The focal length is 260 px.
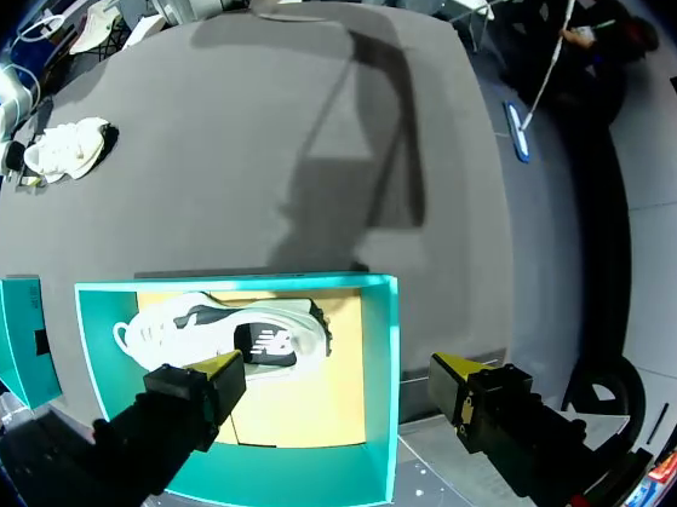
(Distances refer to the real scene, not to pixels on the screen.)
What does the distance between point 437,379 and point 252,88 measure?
46.4 cm

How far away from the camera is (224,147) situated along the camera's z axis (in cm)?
34.5

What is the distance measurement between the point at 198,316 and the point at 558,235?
1.998m

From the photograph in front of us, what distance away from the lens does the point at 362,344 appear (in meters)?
0.346

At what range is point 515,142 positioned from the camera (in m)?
1.289

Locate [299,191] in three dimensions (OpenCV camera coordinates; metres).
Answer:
(-0.055, -0.087, 0.353)

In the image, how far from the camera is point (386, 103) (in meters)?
0.374

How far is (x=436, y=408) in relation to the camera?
1.166ft

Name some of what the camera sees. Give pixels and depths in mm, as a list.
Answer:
- box [383, 373]: 242 mm

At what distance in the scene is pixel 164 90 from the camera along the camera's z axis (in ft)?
1.106

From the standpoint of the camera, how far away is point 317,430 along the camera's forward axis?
1.082 ft

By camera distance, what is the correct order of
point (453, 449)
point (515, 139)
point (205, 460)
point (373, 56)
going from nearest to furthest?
1. point (453, 449)
2. point (205, 460)
3. point (373, 56)
4. point (515, 139)

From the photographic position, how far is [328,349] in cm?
27.7

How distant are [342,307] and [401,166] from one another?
0.229 m

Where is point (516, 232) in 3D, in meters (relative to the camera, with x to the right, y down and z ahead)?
(1.049, -0.134, 1.251)

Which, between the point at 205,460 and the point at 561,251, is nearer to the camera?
the point at 205,460

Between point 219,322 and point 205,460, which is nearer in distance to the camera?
point 219,322

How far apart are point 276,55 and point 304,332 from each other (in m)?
0.469
